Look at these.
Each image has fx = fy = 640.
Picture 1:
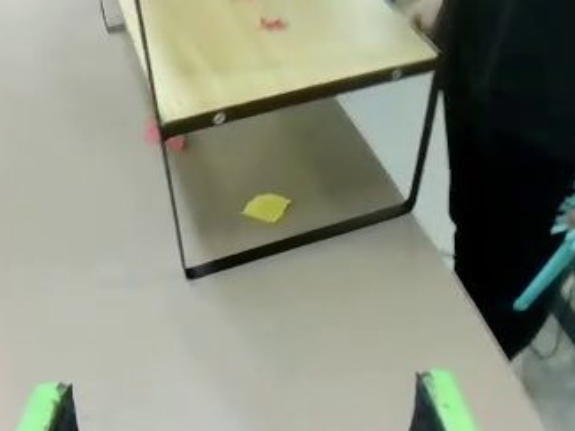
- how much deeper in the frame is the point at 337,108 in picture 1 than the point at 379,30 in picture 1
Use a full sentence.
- How much farther the point at 337,108 in picture 1 is than the point at 379,30 in picture 1 from the camera: 200 mm.
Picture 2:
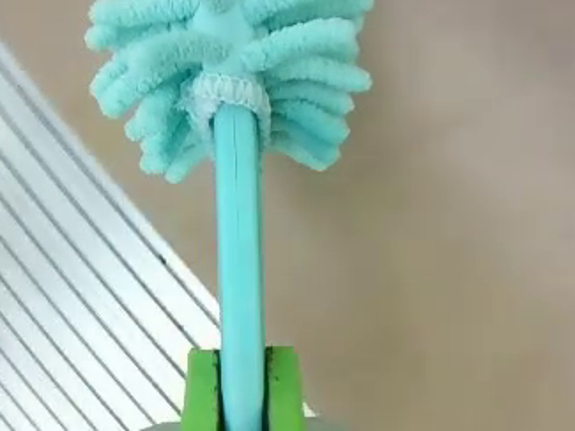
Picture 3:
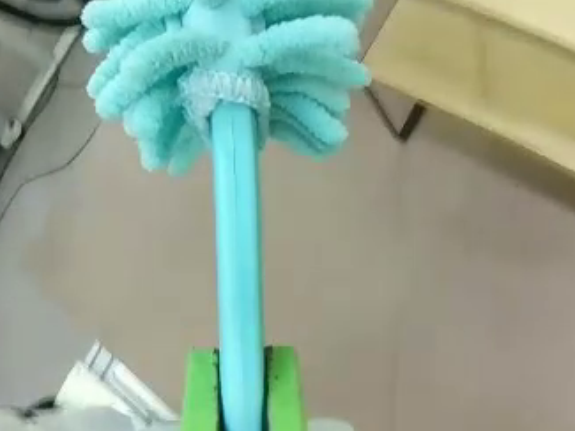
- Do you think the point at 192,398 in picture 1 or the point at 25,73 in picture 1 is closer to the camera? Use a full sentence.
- Between the point at 192,398 in picture 1 and the point at 25,73 in picture 1, the lens is nearest to the point at 192,398 in picture 1.
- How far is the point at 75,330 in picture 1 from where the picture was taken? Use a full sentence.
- Measured from the camera, the point at 75,330 in picture 1 is 476 mm away.
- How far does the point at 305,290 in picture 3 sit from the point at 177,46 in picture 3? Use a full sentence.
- The point at 177,46 in picture 3 and the point at 305,290 in picture 3 sit about 587 mm from each other.
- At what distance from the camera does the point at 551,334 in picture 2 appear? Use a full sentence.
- The point at 551,334 in picture 2 sits 347 mm from the camera.
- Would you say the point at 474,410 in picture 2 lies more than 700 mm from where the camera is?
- No
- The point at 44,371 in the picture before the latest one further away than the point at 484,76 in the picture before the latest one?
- Yes
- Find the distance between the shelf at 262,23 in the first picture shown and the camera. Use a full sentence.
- The shelf at 262,23 in the first picture shown is at a depth of 430 mm.
